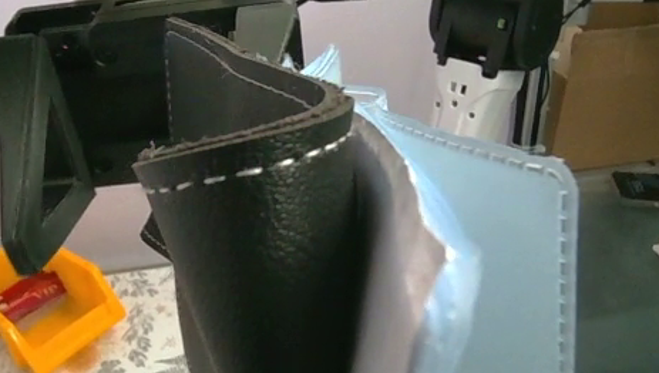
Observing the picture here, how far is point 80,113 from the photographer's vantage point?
219 millimetres

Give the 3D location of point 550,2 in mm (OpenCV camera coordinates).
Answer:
(167, -140, 473)

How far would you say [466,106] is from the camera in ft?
1.74

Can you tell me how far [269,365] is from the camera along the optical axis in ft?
0.21

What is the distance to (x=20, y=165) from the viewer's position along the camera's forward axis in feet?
0.54

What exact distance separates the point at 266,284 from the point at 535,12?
0.46m

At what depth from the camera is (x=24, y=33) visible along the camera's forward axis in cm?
20.6

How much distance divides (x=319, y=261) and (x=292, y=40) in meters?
0.15

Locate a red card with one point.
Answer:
(29,293)

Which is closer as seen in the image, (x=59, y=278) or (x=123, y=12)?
(x=123, y=12)

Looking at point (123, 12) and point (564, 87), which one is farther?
point (564, 87)

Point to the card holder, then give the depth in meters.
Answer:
(282,256), 0.060 meters

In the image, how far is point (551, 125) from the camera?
940 mm

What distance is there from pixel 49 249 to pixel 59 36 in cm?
7.6

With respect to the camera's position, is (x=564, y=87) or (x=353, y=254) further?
(x=564, y=87)

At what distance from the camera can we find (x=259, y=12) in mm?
197

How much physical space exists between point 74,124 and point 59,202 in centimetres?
3.9

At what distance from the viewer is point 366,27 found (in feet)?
2.64

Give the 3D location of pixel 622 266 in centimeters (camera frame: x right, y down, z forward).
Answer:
(36.9, 10.1, 80.2)
